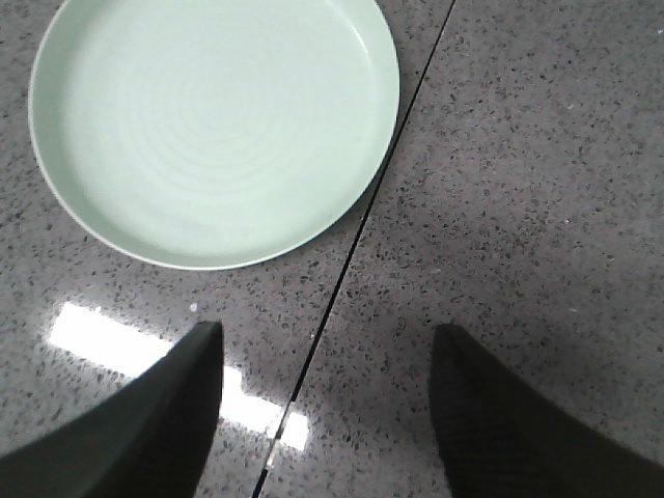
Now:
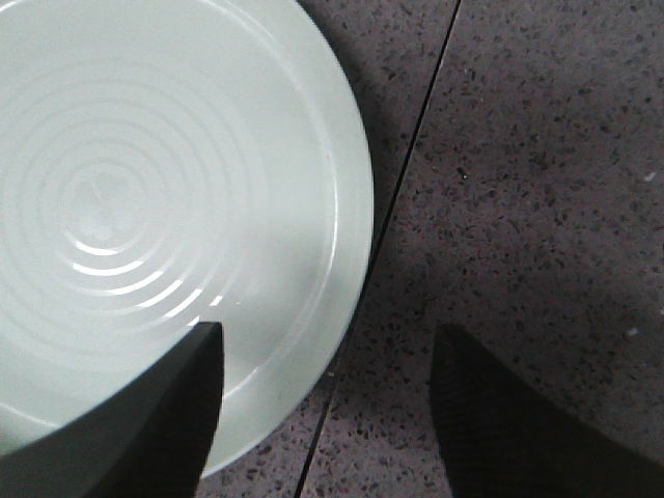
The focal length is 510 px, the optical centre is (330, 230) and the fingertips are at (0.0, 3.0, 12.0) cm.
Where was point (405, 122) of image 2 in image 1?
[418, 64]
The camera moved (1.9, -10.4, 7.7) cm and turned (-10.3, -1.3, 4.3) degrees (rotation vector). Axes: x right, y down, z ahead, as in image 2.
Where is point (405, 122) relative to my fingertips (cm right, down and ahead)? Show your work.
Match in image 1: (418, 64)
Lens distortion: small
With the camera's turn undone = (418, 64) rotated by (10.3, 1.3, -4.3) degrees = (420, -53)
Parallax in y = -53 − 122 = -175 px
Pixels from centre = -53 − 230 = -283 px
Depth = (focal length × move down − pixels from centre × move ahead) ÷ parallax = (510 × (-10.4) − (-283) × 7.7) ÷ (-175) = (-5304 − (-2179.1)) ÷ (-175) = -3124.9 ÷ (-175) = 17.9 cm
Right of the camera = (x − centre x) × depth ÷ focal length = (405 − 330) × 17.9 ÷ 510 = 2.6 cm
Down from the camera = (y − centre y) × depth ÷ focal length = (122 − 230) × 17.9 ÷ 510 = -3.8 cm
From the fingertips = (right, down, depth) − fingertips = (2.6, -3.8, 17.9) − (0.0, 3.0, 12.0) = (2.6, -6.8, 5.9) cm
Between the fingers? no
